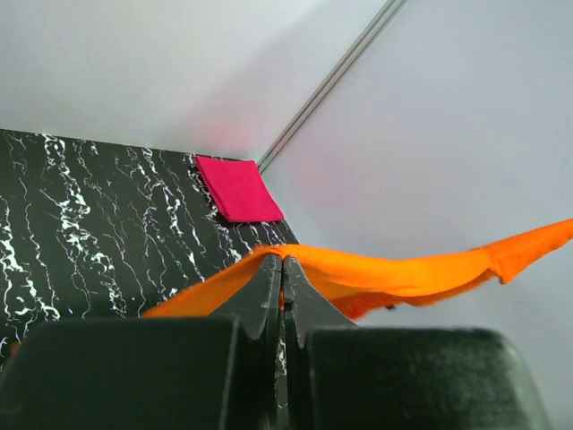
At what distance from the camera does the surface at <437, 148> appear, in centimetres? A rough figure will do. Approx. 87 centimetres
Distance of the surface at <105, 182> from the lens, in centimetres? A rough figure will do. Approx. 75 centimetres
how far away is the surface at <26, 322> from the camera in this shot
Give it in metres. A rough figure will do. Approx. 0.51 metres
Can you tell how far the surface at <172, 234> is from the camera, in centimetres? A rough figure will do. Approx. 78 centimetres
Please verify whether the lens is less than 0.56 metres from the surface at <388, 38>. No
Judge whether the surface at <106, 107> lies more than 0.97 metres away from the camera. No
